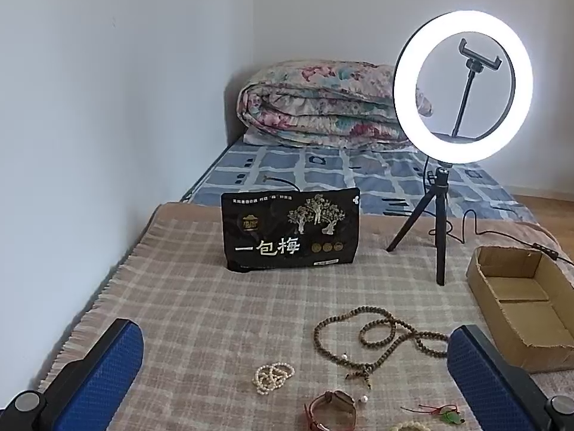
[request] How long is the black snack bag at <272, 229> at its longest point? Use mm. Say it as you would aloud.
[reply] Two hundred thirty-six millimetres
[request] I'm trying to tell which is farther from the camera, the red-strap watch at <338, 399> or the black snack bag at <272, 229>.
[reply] The black snack bag
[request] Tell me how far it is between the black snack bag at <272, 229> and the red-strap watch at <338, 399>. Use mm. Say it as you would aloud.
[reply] Three hundred fifteen millimetres
